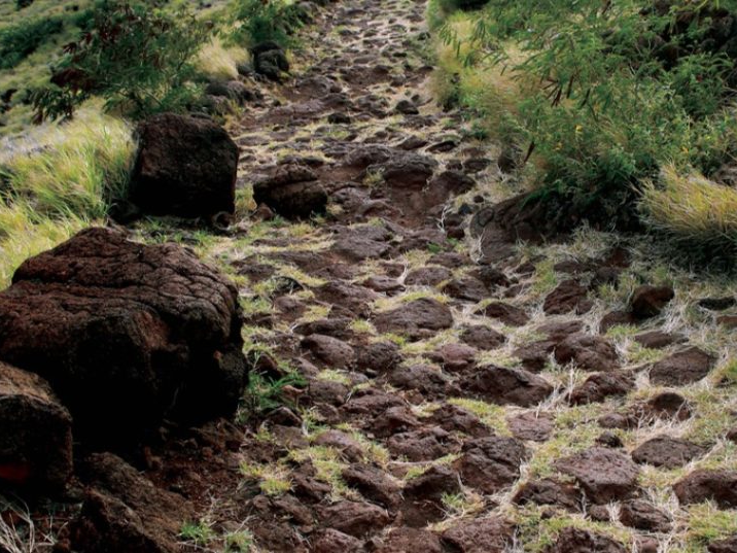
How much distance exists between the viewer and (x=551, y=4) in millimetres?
5447

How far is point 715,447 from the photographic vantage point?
10.6ft

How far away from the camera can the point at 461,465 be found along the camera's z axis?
11.2ft

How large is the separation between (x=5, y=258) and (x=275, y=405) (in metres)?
1.75

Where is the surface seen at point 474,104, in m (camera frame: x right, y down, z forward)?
(0.96, -1.56, 7.39)

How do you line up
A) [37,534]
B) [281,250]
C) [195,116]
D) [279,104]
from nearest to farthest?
1. [37,534]
2. [281,250]
3. [195,116]
4. [279,104]

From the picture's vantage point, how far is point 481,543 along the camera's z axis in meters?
2.93

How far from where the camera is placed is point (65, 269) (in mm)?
3602

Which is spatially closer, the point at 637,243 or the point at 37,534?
the point at 37,534

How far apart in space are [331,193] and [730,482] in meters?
4.36

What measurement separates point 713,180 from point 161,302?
3.41m

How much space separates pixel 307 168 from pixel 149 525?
4.42m

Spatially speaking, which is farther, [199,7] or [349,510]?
[199,7]

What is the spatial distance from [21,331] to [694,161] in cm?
401

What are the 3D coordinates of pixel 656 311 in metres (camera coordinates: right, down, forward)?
(1.54, 0.19, 4.31)

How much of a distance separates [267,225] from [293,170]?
65 centimetres

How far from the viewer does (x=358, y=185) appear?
687 centimetres

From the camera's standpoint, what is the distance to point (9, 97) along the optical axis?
16.7 m

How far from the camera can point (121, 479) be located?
2.97 meters

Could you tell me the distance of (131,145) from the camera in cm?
647

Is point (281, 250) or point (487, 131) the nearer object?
point (281, 250)

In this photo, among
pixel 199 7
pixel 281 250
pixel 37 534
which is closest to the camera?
pixel 37 534

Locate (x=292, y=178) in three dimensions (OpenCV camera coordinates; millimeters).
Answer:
(-594, -773, 6533)
